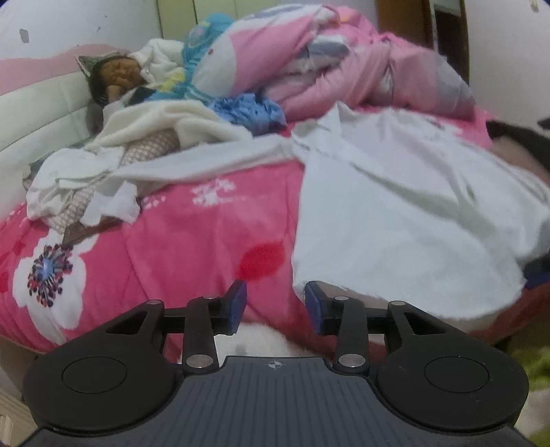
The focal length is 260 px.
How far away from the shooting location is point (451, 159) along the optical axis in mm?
347

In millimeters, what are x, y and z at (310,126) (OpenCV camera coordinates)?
(77, -223, 546)

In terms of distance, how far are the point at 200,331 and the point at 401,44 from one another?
50.51 inches

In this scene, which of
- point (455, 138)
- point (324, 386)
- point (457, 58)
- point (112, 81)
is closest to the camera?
point (324, 386)

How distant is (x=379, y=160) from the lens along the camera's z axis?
40.1cm

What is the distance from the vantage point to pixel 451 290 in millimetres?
188

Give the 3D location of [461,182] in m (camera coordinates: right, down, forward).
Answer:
(0.264, -0.062, 0.294)

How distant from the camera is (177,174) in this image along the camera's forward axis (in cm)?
40.6

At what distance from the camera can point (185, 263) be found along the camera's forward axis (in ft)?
0.809

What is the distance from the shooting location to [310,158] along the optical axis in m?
0.407

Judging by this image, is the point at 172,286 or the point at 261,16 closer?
the point at 172,286

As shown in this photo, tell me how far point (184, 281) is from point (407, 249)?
0.709 ft

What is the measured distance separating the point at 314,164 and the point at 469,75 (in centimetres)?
218.9

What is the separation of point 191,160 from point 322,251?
311 mm

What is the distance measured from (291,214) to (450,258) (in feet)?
0.610

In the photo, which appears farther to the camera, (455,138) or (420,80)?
(420,80)

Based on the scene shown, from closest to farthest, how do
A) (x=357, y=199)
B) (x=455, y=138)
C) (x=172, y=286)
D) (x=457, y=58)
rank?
(x=172, y=286)
(x=357, y=199)
(x=455, y=138)
(x=457, y=58)

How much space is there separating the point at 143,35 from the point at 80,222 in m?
1.918

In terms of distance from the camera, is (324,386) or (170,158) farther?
(170,158)

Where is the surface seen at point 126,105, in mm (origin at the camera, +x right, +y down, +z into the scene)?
(-497, -399, 683)

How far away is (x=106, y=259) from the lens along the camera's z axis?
27.1cm

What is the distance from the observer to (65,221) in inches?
13.73

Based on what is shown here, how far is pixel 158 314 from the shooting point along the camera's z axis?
81mm
